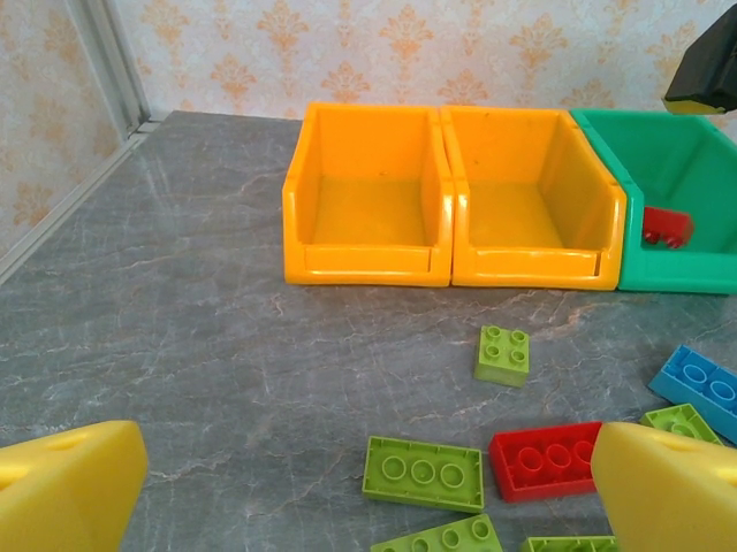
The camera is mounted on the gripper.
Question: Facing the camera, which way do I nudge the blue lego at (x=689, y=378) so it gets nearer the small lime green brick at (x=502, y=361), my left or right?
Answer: Right

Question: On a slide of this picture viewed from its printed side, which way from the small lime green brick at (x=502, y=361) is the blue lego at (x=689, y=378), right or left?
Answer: Right

